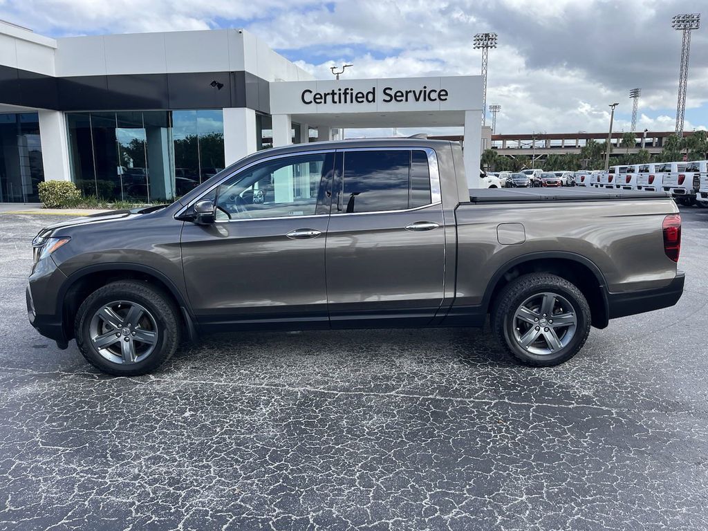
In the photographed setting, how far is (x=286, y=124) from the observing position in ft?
68.9

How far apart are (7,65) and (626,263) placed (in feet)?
65.9

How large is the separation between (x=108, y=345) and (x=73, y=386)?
41 centimetres

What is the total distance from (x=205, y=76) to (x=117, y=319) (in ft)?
54.3

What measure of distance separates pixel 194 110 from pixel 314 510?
62.2 feet

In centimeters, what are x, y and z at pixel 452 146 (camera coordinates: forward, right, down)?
(458, 84, -102)

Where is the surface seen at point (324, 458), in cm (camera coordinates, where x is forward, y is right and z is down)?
(322, -18, 116)

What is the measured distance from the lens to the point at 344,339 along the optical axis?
17.6 feet

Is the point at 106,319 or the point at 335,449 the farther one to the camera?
the point at 106,319

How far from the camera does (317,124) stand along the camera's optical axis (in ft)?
86.2

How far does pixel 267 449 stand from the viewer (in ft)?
10.9

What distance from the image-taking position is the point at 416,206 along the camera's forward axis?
436 centimetres

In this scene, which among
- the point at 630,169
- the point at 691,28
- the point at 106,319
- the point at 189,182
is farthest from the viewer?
the point at 691,28

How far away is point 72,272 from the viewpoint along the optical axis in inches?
167

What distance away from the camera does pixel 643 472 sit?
3.06 meters

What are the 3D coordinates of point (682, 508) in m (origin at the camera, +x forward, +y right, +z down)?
(2.73, 1.68, 1.24)

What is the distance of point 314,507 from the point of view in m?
2.77

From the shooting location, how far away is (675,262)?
4555mm

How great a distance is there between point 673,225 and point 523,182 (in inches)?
1540

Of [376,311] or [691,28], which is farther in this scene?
[691,28]

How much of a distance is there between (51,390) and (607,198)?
4810 millimetres

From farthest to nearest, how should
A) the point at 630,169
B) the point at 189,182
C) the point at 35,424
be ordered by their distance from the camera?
1. the point at 630,169
2. the point at 189,182
3. the point at 35,424

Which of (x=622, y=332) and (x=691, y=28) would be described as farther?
(x=691, y=28)
